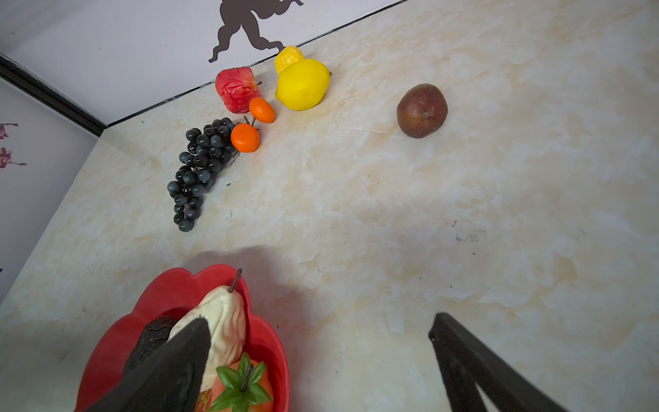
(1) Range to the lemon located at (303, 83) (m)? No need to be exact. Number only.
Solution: 0.33
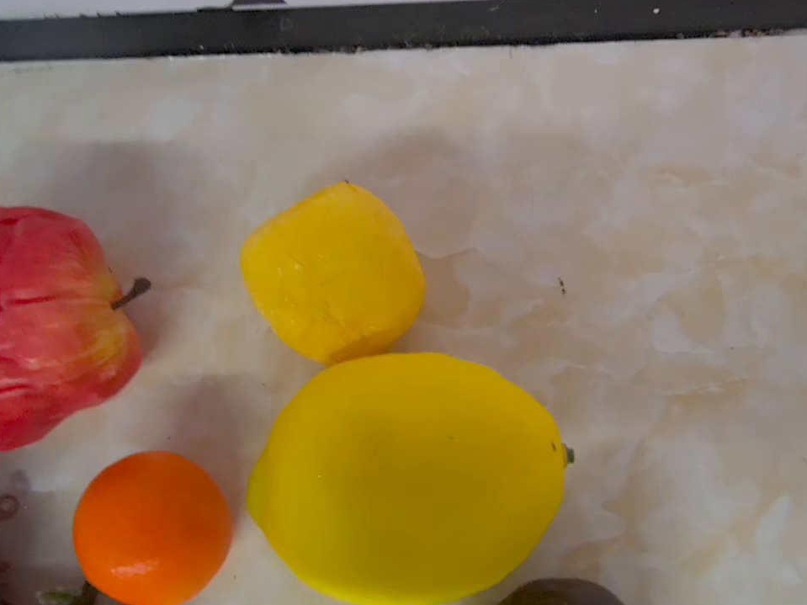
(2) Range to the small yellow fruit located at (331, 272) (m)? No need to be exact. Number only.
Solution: 0.16
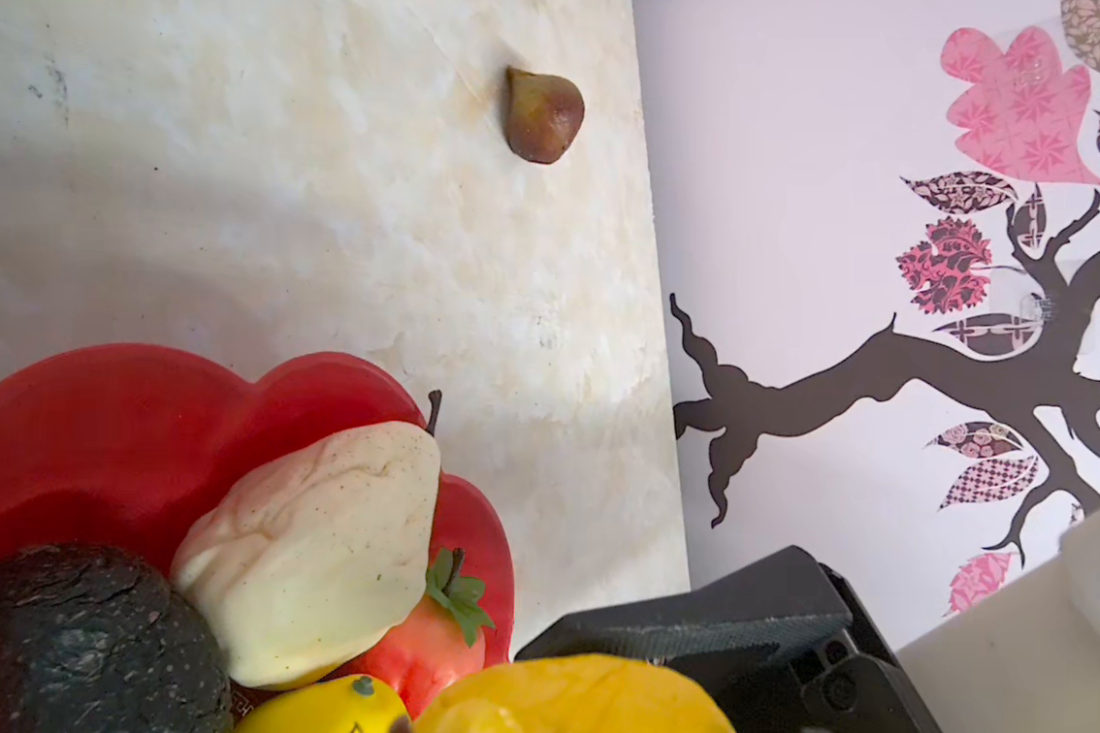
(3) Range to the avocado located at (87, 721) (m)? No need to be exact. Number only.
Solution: 0.14
